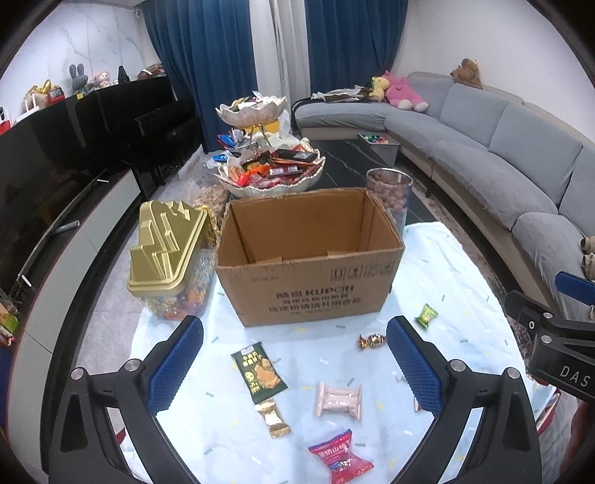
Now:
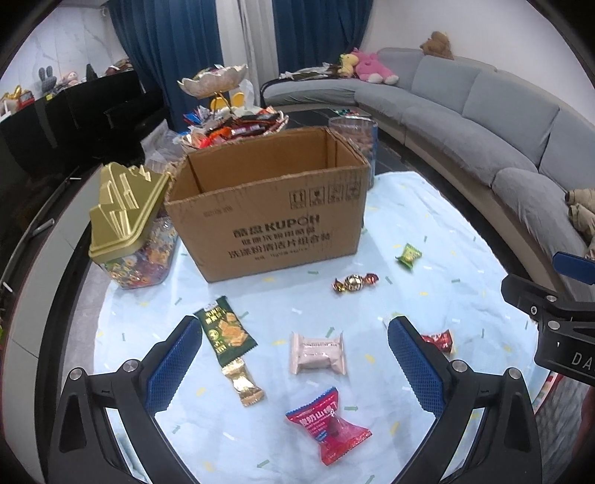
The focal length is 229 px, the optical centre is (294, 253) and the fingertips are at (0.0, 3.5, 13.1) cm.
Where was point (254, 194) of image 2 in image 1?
[300, 268]
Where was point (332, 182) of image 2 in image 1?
[370, 262]
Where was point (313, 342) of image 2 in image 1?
[336, 392]
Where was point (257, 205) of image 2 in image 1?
[301, 276]
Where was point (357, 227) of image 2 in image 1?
[385, 293]
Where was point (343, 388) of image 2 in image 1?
[356, 429]
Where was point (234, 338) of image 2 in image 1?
[268, 381]
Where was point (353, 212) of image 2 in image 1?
[384, 282]
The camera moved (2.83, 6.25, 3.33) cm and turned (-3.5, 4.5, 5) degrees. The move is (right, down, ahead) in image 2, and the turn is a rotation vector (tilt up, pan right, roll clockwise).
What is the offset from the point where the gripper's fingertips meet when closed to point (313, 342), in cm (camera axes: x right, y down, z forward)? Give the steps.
Same point in image 1: (336, 392)
Lens distortion: too large to triangulate
Depth ≈ 23.4 cm
Right of the camera ≈ 2.0 cm
Down from the camera ≈ 9.7 cm
From the fingertips = (right, down, depth) − fingertips = (2.0, 9.7, 23.4) − (0.0, 3.5, 13.1) = (2.0, 6.2, 10.3) cm
Would closing now pinch that exact spot? no
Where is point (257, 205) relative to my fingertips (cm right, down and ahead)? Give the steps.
Same point in image 1: (301, 276)
Lens distortion: small
With the camera's turn undone = (301, 276) rotated by (3.5, -4.5, -5) degrees = (284, 262)
Shift in y = 262 − 205 = 57 px
Pixels from centre = 262 − 253 = 9 px
Depth = (focal length × move down − pixels from centre × move ahead) ÷ shift = (229 × 6.25 − 9 × 3.33) ÷ 57 = (1431.25 − 29.97) ÷ 57 = 1401.28 ÷ 57 = 24.6 cm
Right of the camera = (x − centre x) × depth ÷ focal length = (257 − 294) × 24.6 ÷ 229 = -4.0 cm
Down from the camera = (y − centre y) × depth ÷ focal length = (205 − 253) × 24.6 ÷ 229 = -5.2 cm
From the fingertips = (right, down, depth) − fingertips = (-4.0, -5.2, 24.6) − (0.0, 3.5, 13.1) = (-4.0, -8.7, 11.5) cm
Would closing now pinch that exact spot? no
